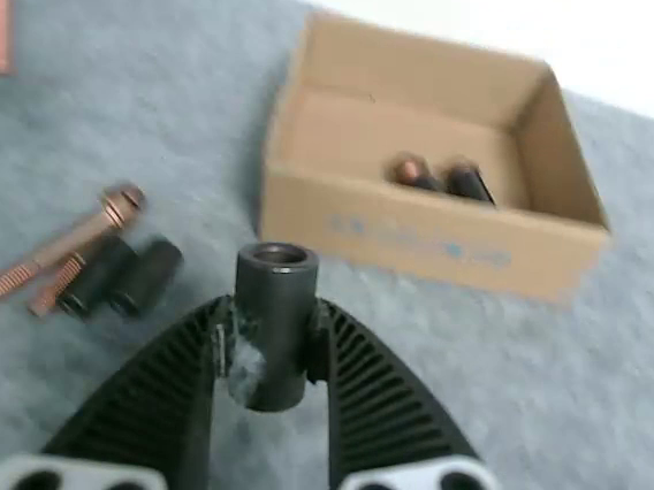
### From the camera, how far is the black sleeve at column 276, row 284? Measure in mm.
Roughly 117 millimetres.

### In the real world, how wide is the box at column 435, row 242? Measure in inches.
Roughly 6.1 inches.

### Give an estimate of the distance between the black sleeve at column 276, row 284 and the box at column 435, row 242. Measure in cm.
Roughly 13.5 centimetres.

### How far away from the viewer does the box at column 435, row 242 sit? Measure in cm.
Roughly 23.4 centimetres.

